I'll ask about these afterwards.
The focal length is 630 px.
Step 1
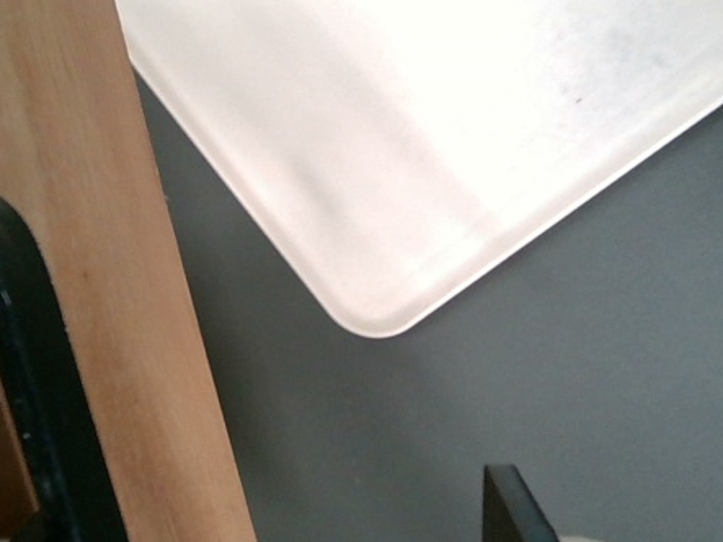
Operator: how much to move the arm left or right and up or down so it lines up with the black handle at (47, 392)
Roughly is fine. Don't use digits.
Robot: Four centimetres left; four centimetres up.
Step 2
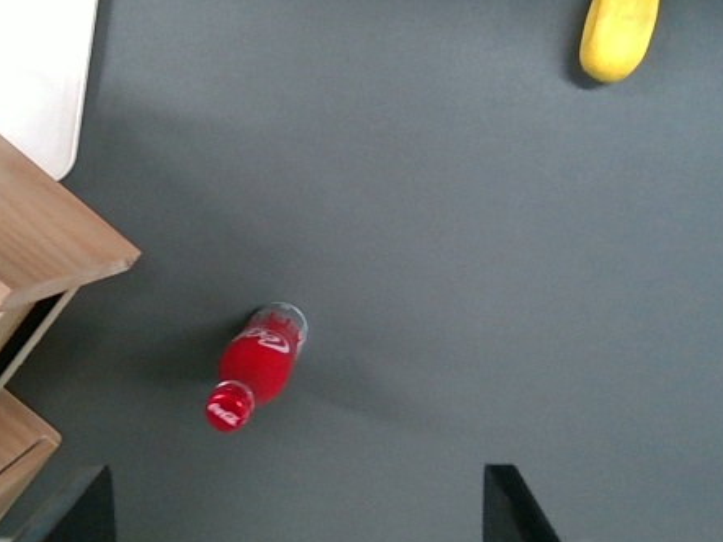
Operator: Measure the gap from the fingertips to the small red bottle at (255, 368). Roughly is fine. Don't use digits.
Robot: Thirty centimetres.
